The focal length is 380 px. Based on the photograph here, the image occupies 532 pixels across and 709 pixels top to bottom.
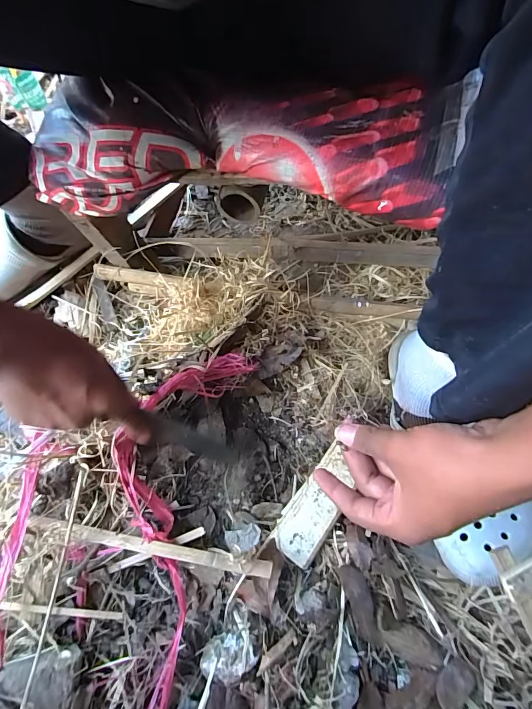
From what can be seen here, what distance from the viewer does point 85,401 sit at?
304 mm

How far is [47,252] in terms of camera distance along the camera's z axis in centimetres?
53.1

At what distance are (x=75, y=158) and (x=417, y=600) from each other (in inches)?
21.43

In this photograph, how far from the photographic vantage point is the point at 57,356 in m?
0.294

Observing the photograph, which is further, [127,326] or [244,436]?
[127,326]

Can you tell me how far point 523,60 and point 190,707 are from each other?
1.640 ft

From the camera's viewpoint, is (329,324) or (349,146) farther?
(329,324)

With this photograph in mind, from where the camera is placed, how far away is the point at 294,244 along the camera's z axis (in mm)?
493

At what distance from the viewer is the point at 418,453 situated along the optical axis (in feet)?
0.801

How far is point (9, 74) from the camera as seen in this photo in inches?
27.56

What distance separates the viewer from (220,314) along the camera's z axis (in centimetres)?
48.6

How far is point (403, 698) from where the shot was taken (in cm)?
34.4

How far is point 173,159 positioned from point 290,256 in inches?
8.31

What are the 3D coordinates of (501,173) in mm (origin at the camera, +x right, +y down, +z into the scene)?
(100, -77, 160)

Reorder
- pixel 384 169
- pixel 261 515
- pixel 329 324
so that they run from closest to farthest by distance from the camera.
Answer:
pixel 384 169
pixel 261 515
pixel 329 324

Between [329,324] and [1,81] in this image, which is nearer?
[329,324]

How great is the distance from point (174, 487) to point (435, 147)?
16.25 inches

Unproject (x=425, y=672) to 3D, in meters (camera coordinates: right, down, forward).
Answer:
(0.148, 0.296, 0.350)

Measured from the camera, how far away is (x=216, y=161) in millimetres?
330

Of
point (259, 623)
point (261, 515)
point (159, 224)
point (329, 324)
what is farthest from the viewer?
point (159, 224)

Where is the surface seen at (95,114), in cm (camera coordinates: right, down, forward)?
(-16.1, -22.6, 35.5)

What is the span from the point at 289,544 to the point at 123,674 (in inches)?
7.53

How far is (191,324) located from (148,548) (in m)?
0.256
